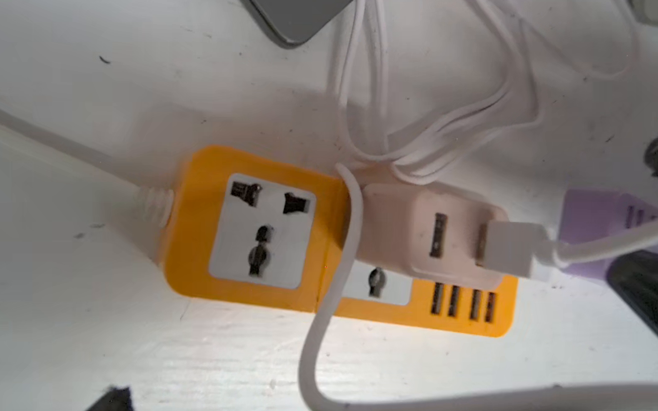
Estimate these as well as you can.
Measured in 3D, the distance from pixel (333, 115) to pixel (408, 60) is 2.0 in.
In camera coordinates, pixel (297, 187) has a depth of 6.0 in.
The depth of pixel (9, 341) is 5.7 in.
